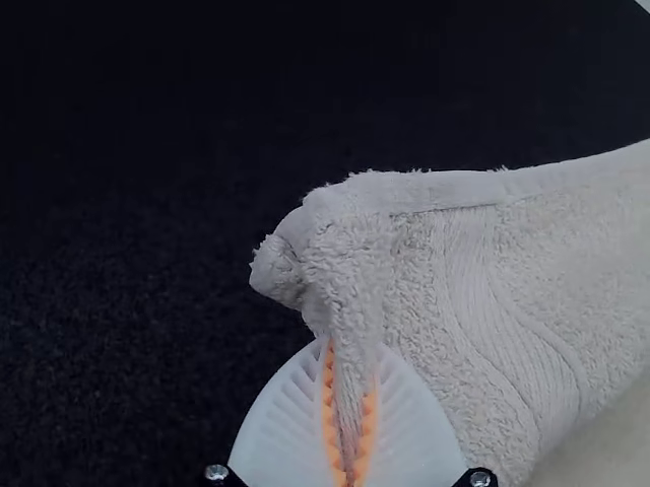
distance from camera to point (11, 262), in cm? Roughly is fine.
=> About 20 cm
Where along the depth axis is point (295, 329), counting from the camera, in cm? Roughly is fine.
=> About 22 cm
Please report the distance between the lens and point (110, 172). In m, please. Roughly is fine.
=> About 0.24 m
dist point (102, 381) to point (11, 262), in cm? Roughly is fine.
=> About 7 cm
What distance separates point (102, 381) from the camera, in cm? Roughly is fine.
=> About 19 cm
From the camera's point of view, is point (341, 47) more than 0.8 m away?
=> Nope
